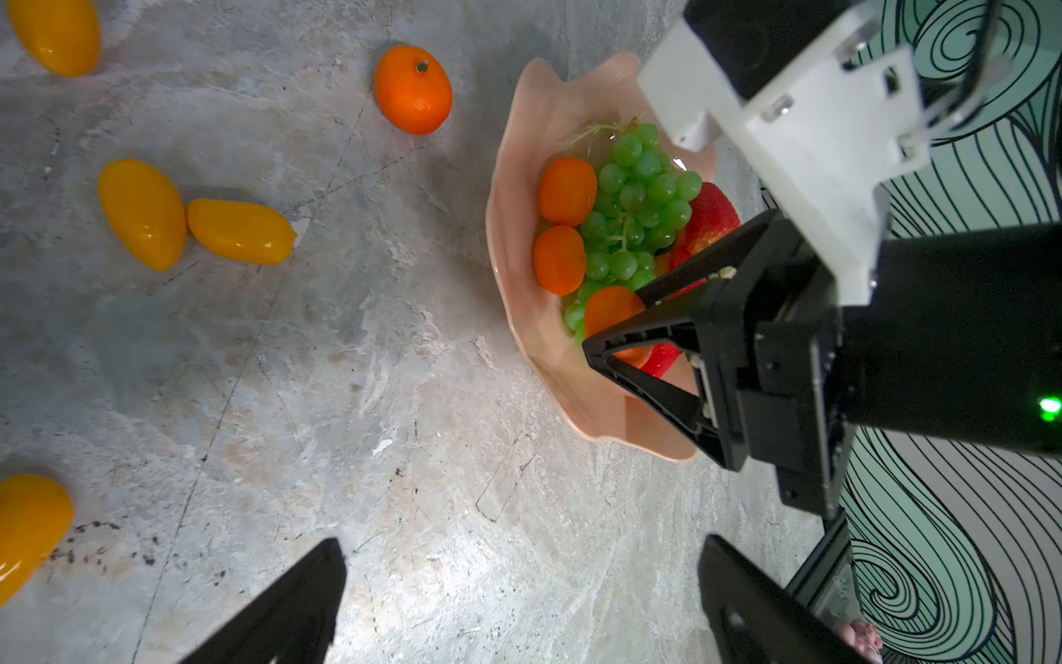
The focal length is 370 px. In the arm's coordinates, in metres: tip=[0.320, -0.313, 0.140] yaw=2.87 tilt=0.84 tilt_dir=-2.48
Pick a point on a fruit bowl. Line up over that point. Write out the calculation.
Fruit bowl: pixel (555, 109)
Where the gripper would land: (390, 476)
Gap right in the image ≈ 0.072 m
Gap up in the image ≈ 0.203 m
Image right, in the arm's axes = (cos(yaw), sin(yaw)) = (cos(2.87), sin(2.87)) = (-0.963, 0.268)
Image up, in the arm's axes = (-sin(yaw), cos(yaw)) = (-0.268, -0.963)
Move = gap right × image right + gap up × image up = 0.072 × (-0.963, 0.268) + 0.203 × (-0.268, -0.963) = (-0.124, -0.176) m
New position = tip + move = (0.320, -0.313) + (-0.124, -0.176) = (0.196, -0.489) m
Length of the move = √((-0.124)² + (-0.176)²) = 0.215 m
Already lined up (within 0.02 m)? 0.215 ≥ 0.02, so no
